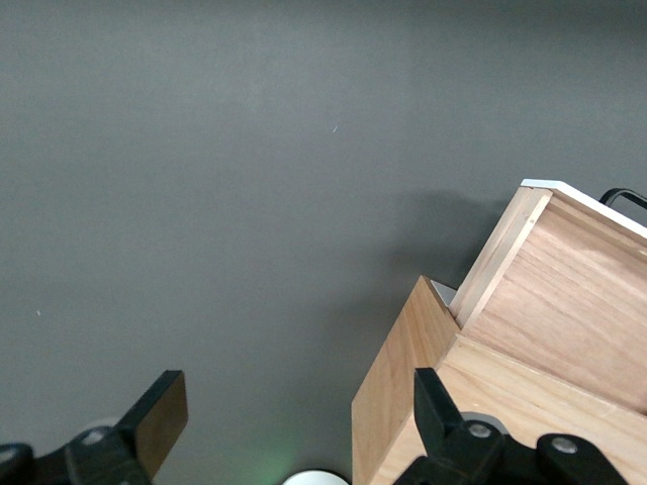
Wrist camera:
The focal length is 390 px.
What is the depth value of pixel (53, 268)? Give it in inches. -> 25 in.
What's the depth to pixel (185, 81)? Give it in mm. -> 558 mm.
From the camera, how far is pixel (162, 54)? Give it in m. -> 0.55 m.
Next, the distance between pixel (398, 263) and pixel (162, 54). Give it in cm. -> 46 cm.
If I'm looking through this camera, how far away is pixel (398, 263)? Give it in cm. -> 61 cm.
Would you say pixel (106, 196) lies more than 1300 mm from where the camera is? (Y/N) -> N.
